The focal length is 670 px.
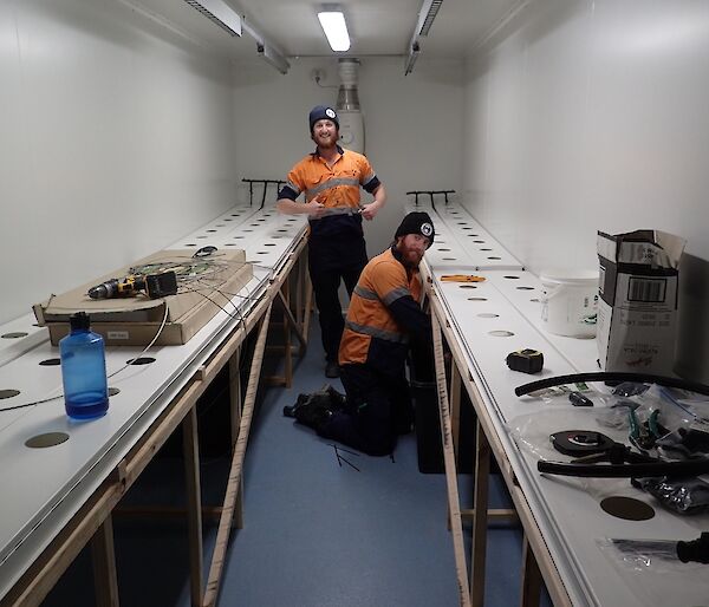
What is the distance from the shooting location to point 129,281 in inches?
78.0

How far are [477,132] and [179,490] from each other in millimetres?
3195

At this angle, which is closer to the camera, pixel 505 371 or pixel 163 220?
pixel 505 371

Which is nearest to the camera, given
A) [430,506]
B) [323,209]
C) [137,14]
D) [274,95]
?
[430,506]

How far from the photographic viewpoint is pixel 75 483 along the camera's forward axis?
1.12m

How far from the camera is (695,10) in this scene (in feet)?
4.92

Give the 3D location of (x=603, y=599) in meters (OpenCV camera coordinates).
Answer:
(0.30, 0.36, 0.81)

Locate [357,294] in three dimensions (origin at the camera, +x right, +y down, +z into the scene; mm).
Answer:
(14, -42, 3152)

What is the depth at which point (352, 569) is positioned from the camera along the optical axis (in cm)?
222

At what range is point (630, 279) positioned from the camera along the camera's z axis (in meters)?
1.46

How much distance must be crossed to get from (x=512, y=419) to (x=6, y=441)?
984 mm

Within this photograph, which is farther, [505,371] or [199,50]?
[199,50]

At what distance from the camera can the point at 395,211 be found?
569cm

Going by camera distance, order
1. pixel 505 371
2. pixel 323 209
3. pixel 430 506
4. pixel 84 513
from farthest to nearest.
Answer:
1. pixel 323 209
2. pixel 430 506
3. pixel 505 371
4. pixel 84 513

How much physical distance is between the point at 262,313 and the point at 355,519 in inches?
34.5

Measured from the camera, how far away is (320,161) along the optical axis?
401cm

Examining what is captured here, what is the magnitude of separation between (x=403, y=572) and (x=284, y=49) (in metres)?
4.02

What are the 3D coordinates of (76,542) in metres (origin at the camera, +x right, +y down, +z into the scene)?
(-0.44, 0.38, 1.05)

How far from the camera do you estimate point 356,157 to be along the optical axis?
407 centimetres

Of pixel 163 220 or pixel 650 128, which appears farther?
pixel 163 220

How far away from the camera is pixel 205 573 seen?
2.15m

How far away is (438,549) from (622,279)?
50.6 inches

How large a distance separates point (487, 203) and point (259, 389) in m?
1.84
